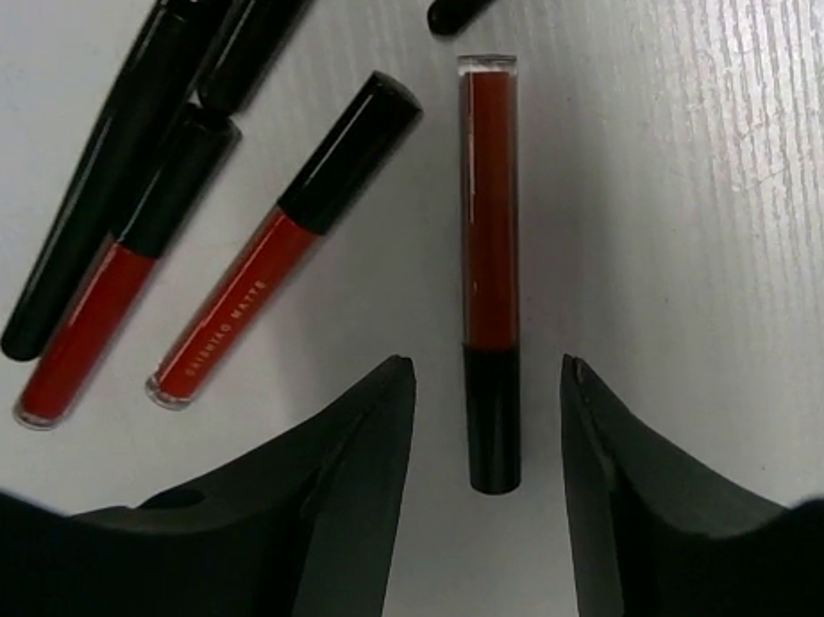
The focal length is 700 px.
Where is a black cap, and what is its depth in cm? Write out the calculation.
Pixel: (374, 124)
Opposite edges: (298, 224), (402, 86)
Size in the image = √((402 − 298)² + (224 − 86)²) = 173 px
True size ≈ 4.0 cm
Depth = focal length × true size ÷ size in the image = 700 × 4.0 ÷ 173 = 16.2 cm
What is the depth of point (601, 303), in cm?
16.5
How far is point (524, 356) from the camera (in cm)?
17.1
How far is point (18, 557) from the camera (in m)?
0.037
